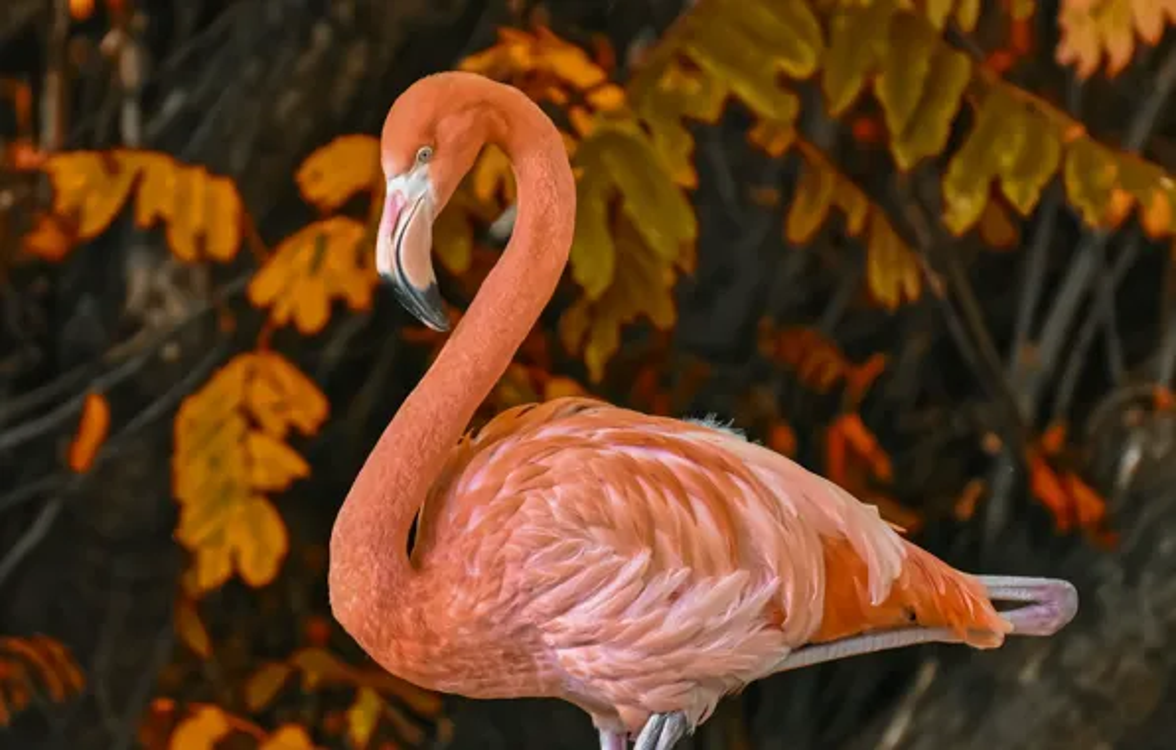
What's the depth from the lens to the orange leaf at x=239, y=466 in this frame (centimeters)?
155.6 centimeters
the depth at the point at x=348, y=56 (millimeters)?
1559 millimeters
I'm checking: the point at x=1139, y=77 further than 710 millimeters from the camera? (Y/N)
Y
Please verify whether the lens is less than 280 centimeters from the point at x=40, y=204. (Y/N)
Y
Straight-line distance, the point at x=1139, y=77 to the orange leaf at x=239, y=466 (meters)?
0.834 meters
